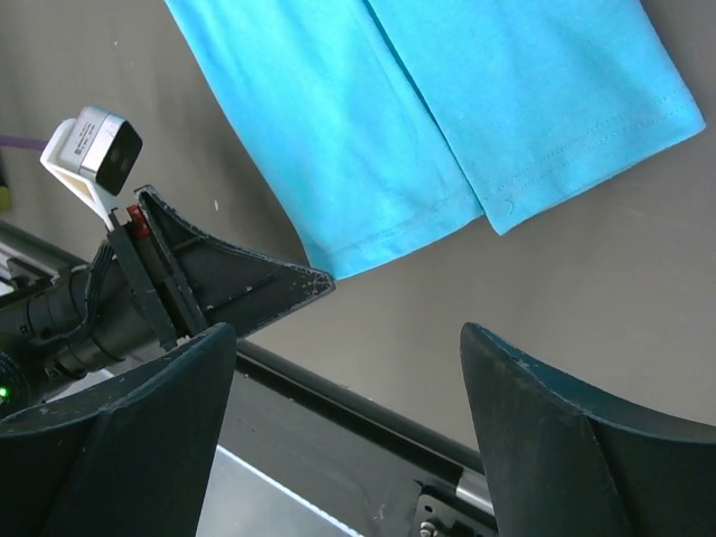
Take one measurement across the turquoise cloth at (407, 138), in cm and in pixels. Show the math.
Real size ~ 24.1 cm
Opposite edges: (241, 138), (684, 138)
Size in the image = 684 - 241 = 443 px
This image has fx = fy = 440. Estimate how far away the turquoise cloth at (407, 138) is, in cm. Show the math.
Depth = focal length * real size / size in the image = 440 * 24.1 / 443 = 23.9 cm
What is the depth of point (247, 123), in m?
0.285
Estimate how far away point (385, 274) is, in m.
0.280
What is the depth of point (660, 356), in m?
0.213
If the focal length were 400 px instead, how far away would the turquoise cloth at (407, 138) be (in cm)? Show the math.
Depth = focal length * real size / size in the image = 400 * 24.1 / 443 = 21.8 cm
